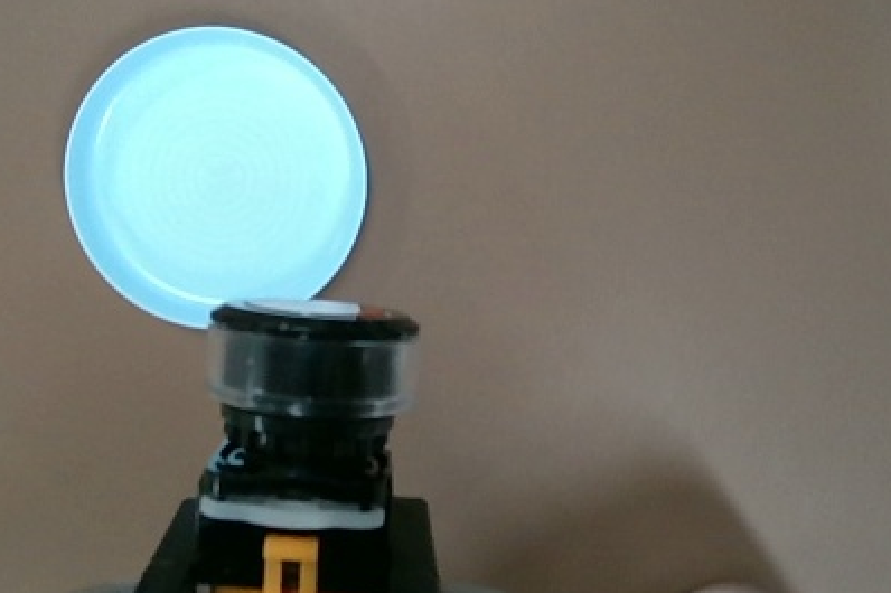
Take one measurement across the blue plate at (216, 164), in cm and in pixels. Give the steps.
True span ~ 18.3 cm
Edge pixels: (71, 210), (356, 134)
Apparent span = sqrt((356 - 71)**2 + (210 - 134)**2) = 295 px
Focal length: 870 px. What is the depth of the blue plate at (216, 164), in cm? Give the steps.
Distance = focal length * true span / apparent span = 870 * 18.3 / 295 = 54.0 cm
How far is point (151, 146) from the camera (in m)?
0.543
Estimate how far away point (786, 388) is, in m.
0.566
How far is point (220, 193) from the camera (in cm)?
54.7
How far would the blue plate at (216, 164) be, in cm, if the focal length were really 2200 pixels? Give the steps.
Distance = focal length * true span / apparent span = 2200 * 18.3 / 295 = 136.5 cm
